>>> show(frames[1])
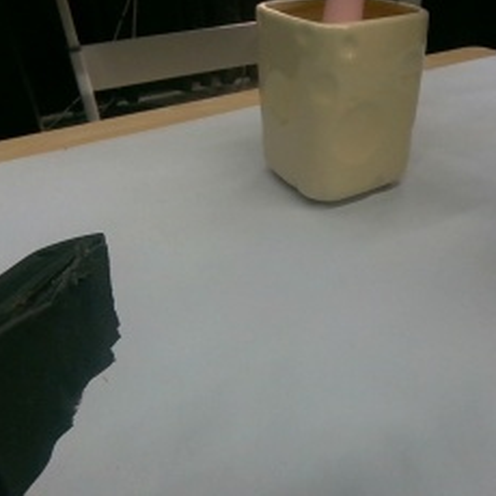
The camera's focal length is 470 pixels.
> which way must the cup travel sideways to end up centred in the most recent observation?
left
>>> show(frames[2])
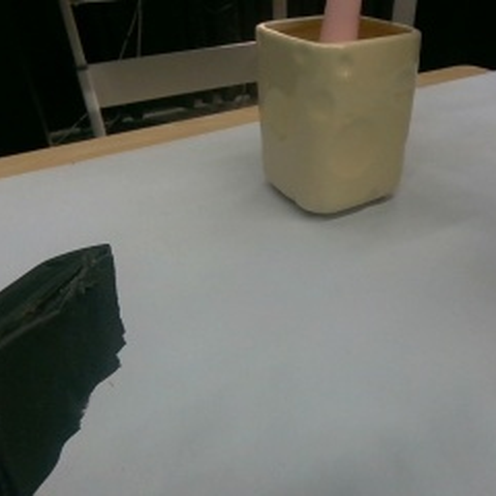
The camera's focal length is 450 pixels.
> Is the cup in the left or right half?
right
